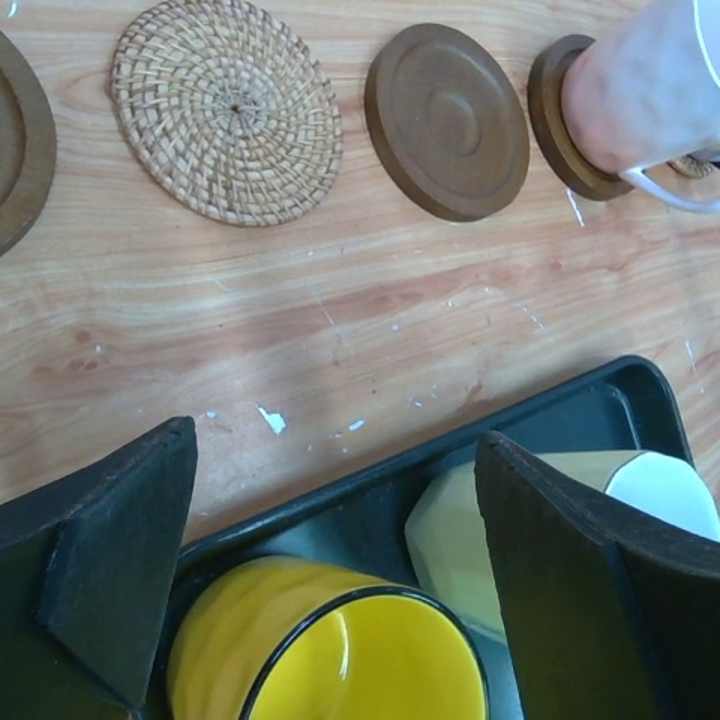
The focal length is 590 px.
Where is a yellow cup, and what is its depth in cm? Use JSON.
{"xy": [288, 638], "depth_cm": 15.8}
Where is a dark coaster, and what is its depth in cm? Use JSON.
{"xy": [444, 116], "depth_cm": 31.8}
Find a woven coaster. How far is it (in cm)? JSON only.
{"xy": [228, 113], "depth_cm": 25.6}
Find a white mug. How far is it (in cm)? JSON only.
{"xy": [689, 74], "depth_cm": 30.0}
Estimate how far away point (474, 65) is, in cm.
33.3
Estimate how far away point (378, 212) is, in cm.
29.7
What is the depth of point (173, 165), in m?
0.242
